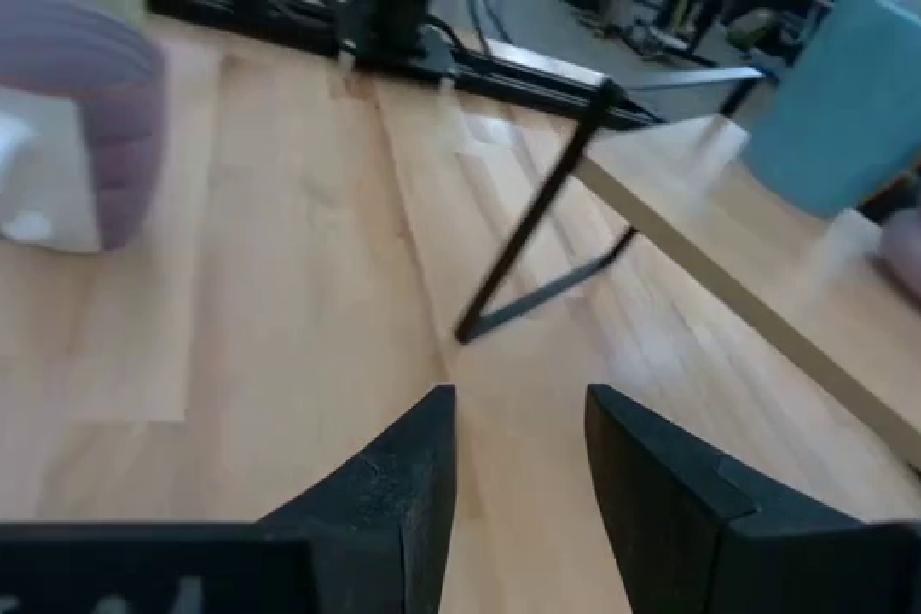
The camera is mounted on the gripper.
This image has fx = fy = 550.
Is the pale wooden board at (788, 265) located on the left relative to the gripper in this image? Yes or no?
=> No
In the tool frame, what is the left/right and up/down move toward the mug at (91, 142)?
=> 7.0 inches to the left and 1.6 inches up
Along the direction of approach, how far does the mug at (91, 142) lie ahead of the tips?
=> About 6.0 inches
